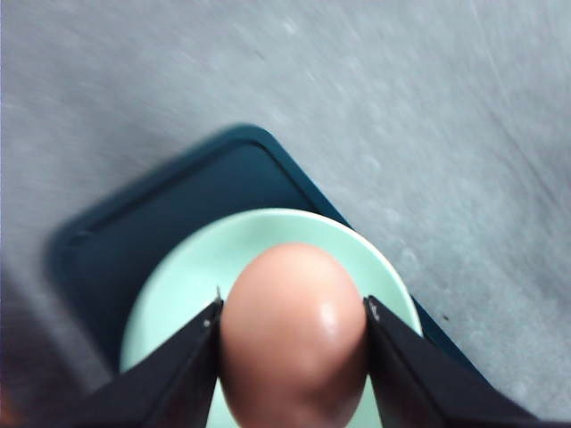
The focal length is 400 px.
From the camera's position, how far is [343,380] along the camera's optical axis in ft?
0.317

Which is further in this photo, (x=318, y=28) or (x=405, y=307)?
(x=318, y=28)

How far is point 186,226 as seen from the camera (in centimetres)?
26.4

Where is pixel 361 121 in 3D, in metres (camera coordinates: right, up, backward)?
(0.051, 0.072, -0.317)

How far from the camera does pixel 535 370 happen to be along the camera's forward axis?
10.31 inches

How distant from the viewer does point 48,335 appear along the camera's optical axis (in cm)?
23.0

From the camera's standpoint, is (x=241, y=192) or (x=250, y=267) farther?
(x=241, y=192)

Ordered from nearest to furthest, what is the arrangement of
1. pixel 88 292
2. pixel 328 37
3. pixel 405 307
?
pixel 405 307 < pixel 88 292 < pixel 328 37

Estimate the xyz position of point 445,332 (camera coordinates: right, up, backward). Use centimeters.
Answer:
(9.6, -7.7, -26.4)

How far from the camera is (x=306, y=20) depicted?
349 millimetres

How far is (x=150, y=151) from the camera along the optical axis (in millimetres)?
283

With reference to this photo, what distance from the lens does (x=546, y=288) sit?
0.934ft

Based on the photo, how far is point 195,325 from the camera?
4.23 inches

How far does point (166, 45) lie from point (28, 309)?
211 millimetres

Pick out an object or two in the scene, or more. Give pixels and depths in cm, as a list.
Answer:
- egg (294,334): 9.4 cm

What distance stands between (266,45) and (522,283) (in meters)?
0.266

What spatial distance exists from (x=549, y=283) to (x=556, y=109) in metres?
0.156

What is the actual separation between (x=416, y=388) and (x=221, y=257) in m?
0.157
